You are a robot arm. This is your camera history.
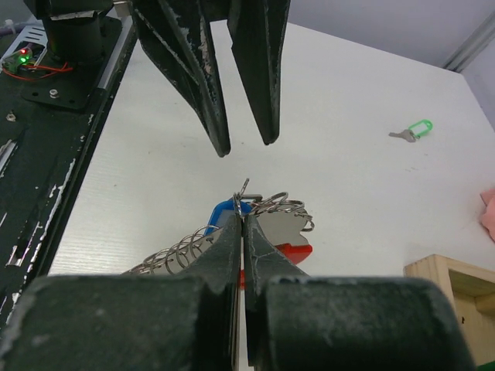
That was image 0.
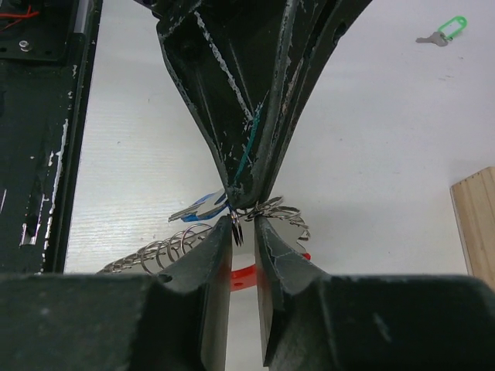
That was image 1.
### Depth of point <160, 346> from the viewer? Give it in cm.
3.7

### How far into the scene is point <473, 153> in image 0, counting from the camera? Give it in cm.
54.0

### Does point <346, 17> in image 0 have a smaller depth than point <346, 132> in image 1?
No

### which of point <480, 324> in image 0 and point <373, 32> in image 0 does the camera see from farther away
point <373, 32> in image 0

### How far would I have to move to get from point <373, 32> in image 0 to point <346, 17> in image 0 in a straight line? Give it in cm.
7.5

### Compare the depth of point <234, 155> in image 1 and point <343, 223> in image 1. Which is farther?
point <343, 223> in image 1

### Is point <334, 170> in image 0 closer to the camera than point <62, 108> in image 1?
No

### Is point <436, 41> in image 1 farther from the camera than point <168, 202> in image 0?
Yes

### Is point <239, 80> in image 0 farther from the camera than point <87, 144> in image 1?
Yes

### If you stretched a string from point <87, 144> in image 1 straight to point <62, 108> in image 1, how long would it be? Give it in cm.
4.7

